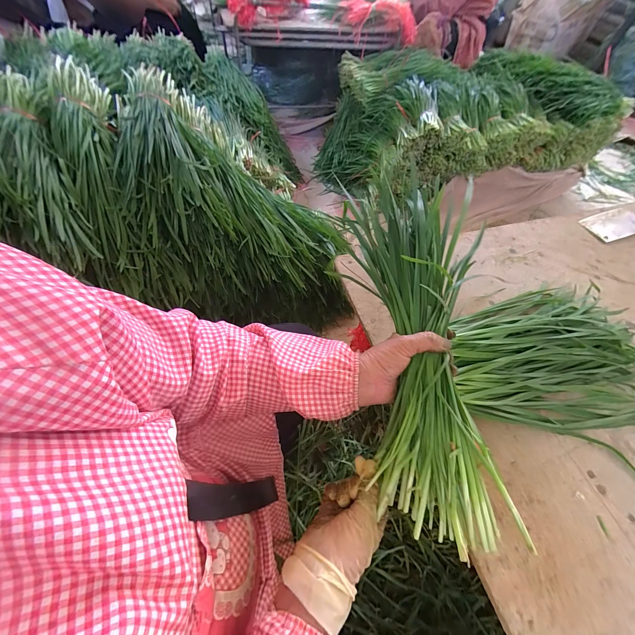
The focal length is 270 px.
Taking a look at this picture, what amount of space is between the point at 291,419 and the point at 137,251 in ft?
1.58

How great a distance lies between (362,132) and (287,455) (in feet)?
4.11

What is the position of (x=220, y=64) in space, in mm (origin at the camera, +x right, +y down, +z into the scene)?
(-399, -1036, 1117)

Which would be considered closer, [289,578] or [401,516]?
[289,578]

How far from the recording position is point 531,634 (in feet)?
0.97

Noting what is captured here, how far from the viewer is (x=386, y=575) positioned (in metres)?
0.48

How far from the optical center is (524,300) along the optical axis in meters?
0.54

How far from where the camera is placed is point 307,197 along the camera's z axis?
4.021 ft

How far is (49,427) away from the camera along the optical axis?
14.4 cm

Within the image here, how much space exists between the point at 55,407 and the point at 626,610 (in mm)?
595

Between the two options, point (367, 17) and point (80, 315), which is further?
point (367, 17)

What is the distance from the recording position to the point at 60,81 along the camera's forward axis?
0.53 m

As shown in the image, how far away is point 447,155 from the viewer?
104.2 cm

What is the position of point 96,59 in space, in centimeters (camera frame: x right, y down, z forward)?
(-69.9, -81.5, 85.9)

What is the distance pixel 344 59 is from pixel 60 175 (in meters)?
1.35

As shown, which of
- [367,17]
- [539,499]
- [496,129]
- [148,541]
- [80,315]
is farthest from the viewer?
[367,17]

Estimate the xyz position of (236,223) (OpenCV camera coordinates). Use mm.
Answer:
(-180, -209, 606)

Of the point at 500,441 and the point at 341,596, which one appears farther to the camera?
the point at 500,441

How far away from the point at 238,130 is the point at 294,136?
0.68 m

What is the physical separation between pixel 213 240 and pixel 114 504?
0.50m

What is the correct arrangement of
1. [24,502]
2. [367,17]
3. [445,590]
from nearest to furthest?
[24,502], [445,590], [367,17]

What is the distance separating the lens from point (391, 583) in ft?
1.56

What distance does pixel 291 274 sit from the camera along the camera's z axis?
0.70m
